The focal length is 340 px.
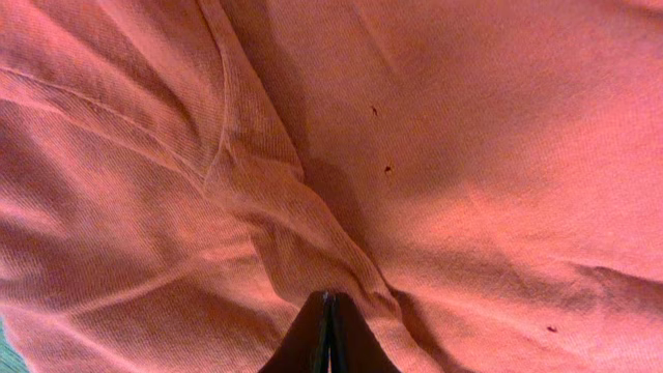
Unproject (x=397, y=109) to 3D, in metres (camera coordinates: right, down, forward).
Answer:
(0.020, -0.023, 0.100)

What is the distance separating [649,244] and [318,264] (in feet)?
0.31

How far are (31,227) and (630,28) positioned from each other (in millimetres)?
184

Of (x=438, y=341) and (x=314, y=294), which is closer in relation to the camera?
(x=314, y=294)

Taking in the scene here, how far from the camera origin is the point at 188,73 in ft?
0.31

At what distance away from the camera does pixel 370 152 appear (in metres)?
0.10

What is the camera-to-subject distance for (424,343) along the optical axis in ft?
0.36

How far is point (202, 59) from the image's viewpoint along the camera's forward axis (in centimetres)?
9.5

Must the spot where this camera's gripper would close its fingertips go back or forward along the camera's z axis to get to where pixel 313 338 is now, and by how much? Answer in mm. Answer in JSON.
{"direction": "back", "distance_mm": 29}

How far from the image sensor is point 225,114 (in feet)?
0.32

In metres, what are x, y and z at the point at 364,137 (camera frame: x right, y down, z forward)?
(0.011, -0.015, 0.103)

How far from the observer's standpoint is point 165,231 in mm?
110

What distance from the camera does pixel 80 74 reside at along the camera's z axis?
99mm

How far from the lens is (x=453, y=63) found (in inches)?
3.75

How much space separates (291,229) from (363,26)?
65 mm

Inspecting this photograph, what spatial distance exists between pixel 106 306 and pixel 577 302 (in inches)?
5.67

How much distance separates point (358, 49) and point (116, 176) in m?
0.09

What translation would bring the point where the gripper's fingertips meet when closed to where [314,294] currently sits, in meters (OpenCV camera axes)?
(-0.004, -0.006, -0.005)

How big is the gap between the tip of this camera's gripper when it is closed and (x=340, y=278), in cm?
1.0

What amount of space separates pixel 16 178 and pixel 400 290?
0.420 ft

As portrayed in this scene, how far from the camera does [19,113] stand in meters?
0.10

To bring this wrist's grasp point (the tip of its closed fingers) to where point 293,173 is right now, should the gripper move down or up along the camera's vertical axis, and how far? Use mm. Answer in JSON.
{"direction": "up", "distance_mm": 38}

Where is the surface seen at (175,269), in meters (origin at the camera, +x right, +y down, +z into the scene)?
(-0.051, 0.028, 0.112)
